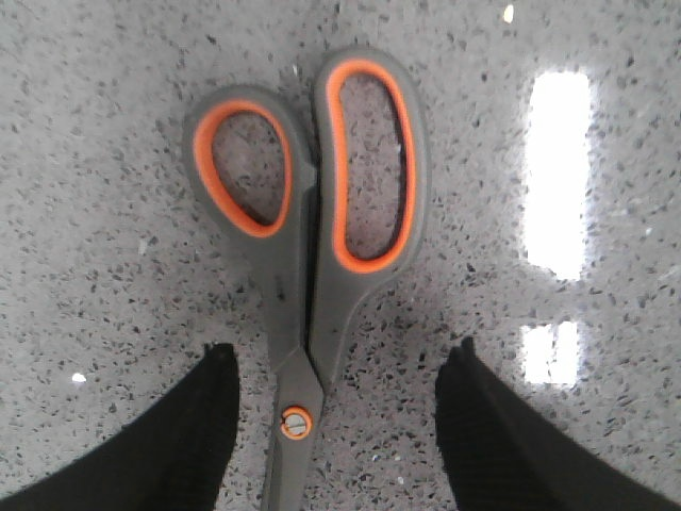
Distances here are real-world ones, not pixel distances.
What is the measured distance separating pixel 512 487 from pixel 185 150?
135 millimetres

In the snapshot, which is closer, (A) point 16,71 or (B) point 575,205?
(B) point 575,205

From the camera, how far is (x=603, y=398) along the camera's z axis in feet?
0.54

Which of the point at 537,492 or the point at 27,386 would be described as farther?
the point at 27,386

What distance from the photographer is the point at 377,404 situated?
0.585ft

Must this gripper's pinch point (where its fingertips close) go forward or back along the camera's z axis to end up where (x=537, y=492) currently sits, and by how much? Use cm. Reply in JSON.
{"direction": "back", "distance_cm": 4.9}

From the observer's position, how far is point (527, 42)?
0.16 m

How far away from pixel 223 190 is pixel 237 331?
0.05m

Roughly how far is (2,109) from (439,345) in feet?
0.56

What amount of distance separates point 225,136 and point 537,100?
10.0 cm

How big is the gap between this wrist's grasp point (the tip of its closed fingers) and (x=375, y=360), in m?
0.06

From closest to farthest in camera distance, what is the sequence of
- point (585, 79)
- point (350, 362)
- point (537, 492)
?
point (537, 492), point (585, 79), point (350, 362)

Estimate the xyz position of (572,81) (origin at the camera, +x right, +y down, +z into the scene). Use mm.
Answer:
(69, -45, 157)

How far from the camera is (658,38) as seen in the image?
0.502 feet

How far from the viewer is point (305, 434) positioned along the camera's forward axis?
0.17 metres

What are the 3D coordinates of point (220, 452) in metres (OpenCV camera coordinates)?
(-0.023, 0.041, 0.099)

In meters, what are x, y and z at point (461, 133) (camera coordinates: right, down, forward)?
(0.037, -0.031, 0.164)

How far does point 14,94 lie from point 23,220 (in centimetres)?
4.4

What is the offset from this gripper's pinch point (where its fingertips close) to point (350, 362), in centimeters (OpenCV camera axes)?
(0.4, 1.0, 6.2)

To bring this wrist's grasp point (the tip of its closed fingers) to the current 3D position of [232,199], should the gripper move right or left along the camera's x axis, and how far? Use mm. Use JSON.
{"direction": "left", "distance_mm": 36}

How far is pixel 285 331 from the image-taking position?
6.66 inches

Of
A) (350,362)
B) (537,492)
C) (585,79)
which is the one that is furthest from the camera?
(350,362)

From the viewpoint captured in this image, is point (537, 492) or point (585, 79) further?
point (585, 79)

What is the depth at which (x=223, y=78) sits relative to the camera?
174mm

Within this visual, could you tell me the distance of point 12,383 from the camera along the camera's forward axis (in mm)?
197

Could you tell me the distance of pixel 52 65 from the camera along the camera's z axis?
18.2 cm

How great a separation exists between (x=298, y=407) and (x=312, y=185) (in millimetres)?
73
